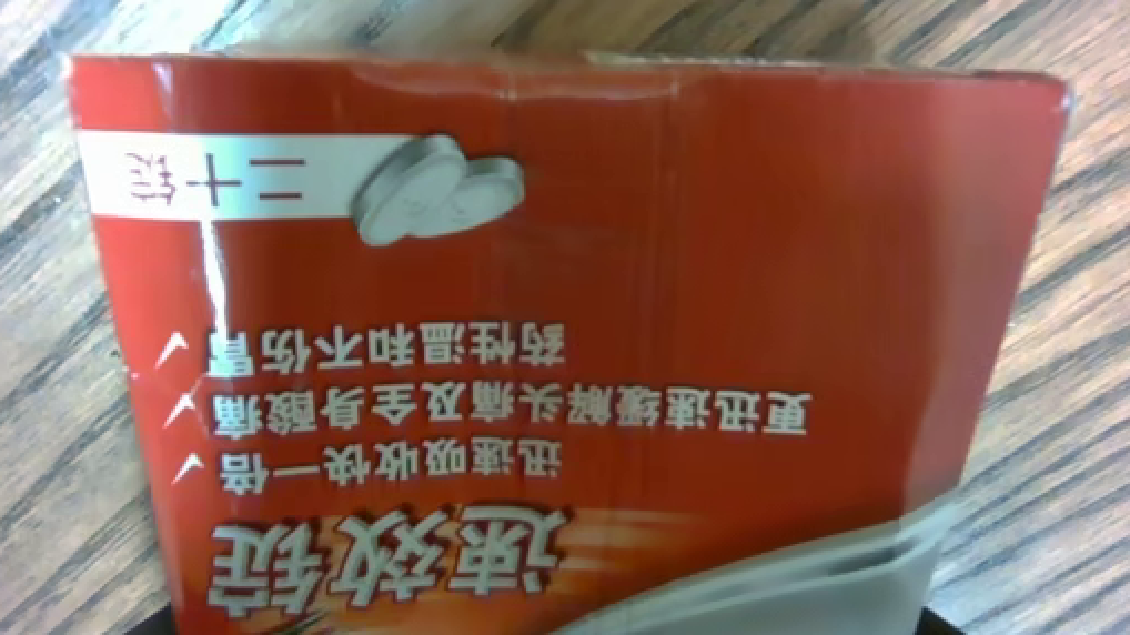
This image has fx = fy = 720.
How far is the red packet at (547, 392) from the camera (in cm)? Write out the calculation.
Physical size ≈ 6.7 cm
Edge pixels: (132, 391), (983, 395)
Size in pixels = √((983 - 132)² + (395 - 391)²) = 851 px
Depth = focal length · physical size / size in pixels = 720 · 6.7 / 851 = 5.7 cm
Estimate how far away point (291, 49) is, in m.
0.075
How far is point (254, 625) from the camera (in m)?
0.061
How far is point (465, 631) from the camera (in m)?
0.063
